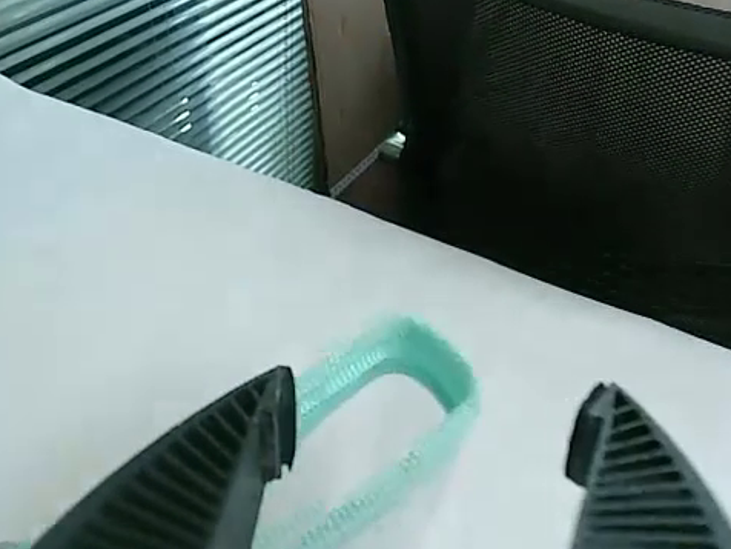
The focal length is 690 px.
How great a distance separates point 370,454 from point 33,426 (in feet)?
0.605

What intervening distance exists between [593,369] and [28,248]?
38.1 centimetres

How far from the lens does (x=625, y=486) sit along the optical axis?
0.097 m

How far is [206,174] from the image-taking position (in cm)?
54.3

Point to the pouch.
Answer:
(357, 372)

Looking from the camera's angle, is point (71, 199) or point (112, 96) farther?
point (112, 96)

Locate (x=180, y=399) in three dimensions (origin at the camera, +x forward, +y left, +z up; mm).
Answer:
(391, 106, -71)

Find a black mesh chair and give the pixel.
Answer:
(633, 140)

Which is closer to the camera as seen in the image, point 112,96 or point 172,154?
point 172,154

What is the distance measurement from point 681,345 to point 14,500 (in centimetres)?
39.7

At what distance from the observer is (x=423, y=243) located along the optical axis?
0.501 m

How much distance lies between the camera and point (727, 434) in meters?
0.403

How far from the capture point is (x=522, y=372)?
1.390 feet

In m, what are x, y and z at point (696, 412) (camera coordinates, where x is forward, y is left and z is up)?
(0.412, -0.193, -0.081)

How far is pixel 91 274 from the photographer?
45.7 cm

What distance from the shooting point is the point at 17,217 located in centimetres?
49.2

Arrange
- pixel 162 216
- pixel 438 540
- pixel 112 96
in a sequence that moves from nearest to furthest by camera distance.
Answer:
pixel 438 540
pixel 162 216
pixel 112 96

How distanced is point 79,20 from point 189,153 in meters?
0.404

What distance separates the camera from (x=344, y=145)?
59.97 inches
